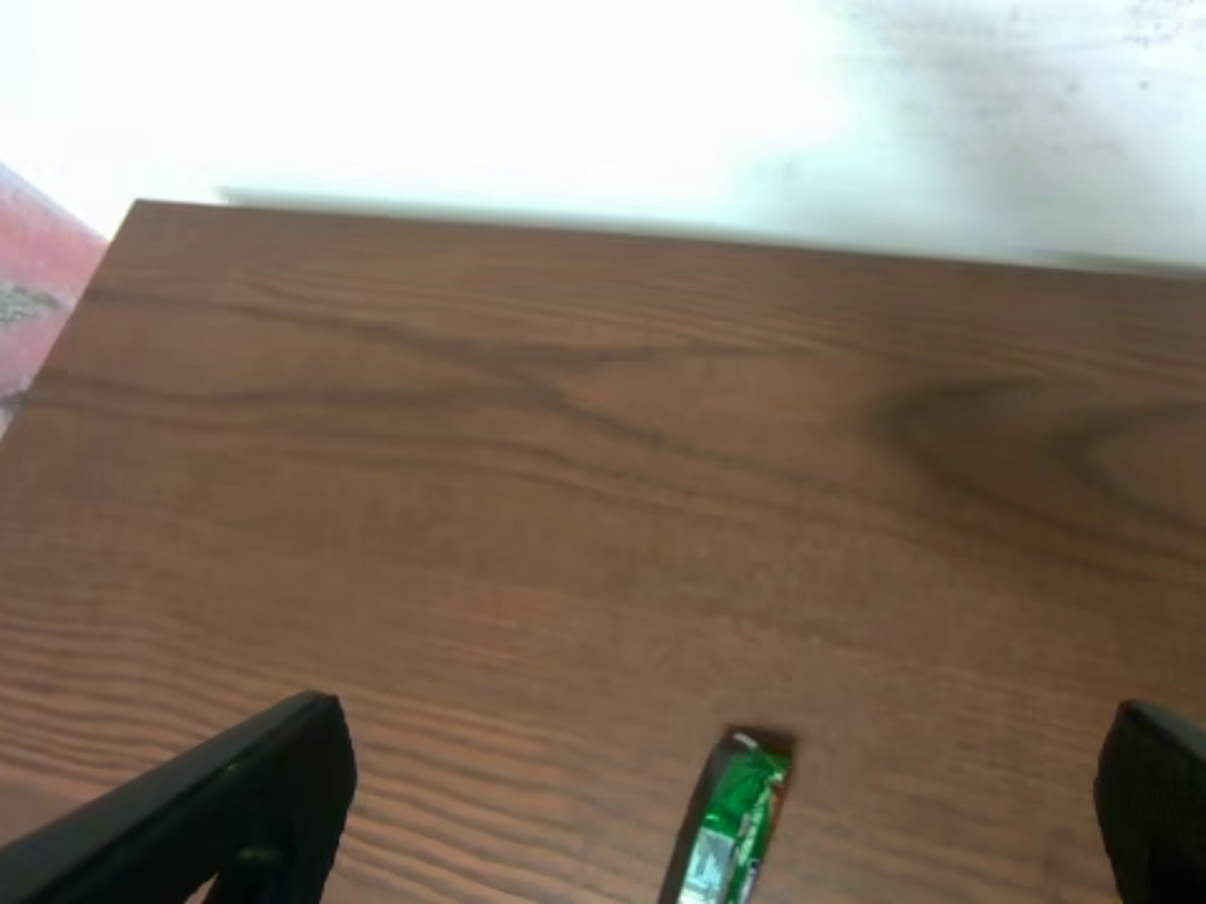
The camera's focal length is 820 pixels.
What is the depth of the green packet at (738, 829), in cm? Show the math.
True size ≈ 3.6 cm
Edges: (689, 813), (770, 840)
Apparent size = √((770 - 689)² + (840 - 813)²) = 85 px
Distance = focal length · true size / apparent size = 820 · 3.6 / 85 = 34.7 cm
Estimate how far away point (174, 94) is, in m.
0.488
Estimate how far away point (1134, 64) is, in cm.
34.2
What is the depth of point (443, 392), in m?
0.453
